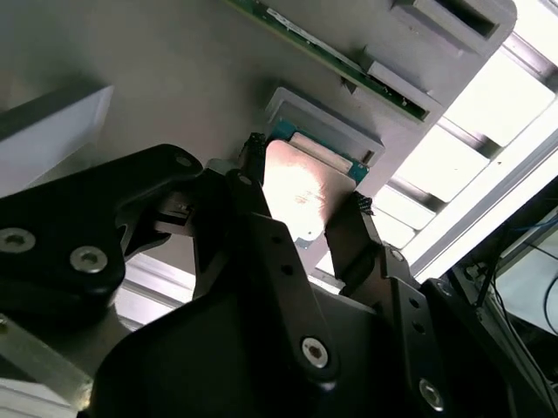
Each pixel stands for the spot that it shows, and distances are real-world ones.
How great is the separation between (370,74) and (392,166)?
56 mm

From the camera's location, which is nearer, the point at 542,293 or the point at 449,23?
the point at 449,23

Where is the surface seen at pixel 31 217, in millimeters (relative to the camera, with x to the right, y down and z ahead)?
(-48, 2, 66)

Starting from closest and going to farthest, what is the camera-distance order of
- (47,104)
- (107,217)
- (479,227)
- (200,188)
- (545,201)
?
(107,217)
(200,188)
(47,104)
(479,227)
(545,201)

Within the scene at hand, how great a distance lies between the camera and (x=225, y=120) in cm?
16.8

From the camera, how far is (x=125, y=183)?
3.42 inches

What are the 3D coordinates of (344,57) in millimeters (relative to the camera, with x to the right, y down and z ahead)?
(28, -62, 142)

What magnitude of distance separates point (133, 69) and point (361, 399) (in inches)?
6.24

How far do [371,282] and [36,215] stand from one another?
0.091 meters

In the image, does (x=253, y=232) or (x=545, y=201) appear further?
(x=545, y=201)

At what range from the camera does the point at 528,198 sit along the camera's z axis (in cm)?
19.1

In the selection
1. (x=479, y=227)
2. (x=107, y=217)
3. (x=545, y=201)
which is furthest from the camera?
(x=545, y=201)

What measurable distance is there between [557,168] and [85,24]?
0.792 feet

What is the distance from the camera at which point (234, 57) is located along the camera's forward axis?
152mm

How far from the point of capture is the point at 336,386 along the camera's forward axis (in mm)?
61

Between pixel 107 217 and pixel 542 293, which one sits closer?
pixel 107 217

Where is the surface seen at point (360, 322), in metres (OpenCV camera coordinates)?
(0.020, 0.028, 0.085)

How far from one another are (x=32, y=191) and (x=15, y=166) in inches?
2.43

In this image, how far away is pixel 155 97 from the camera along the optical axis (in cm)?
16.4

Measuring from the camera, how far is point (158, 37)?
15.0 centimetres

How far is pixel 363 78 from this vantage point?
13.3 cm

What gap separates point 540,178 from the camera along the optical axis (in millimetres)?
184

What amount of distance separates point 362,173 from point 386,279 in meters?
0.056
